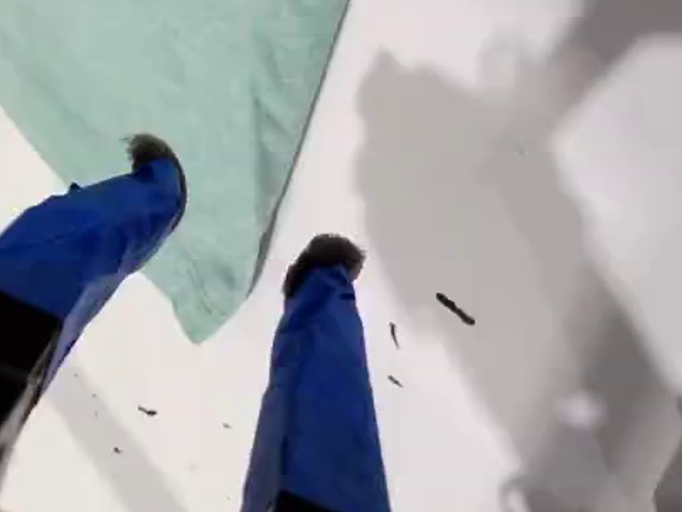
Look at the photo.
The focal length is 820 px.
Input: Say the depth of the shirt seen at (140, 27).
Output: 31 cm from the camera.
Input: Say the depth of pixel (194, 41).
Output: 30 cm from the camera.
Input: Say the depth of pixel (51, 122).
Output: 35 cm from the camera.
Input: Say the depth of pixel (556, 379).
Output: 25 cm from the camera.
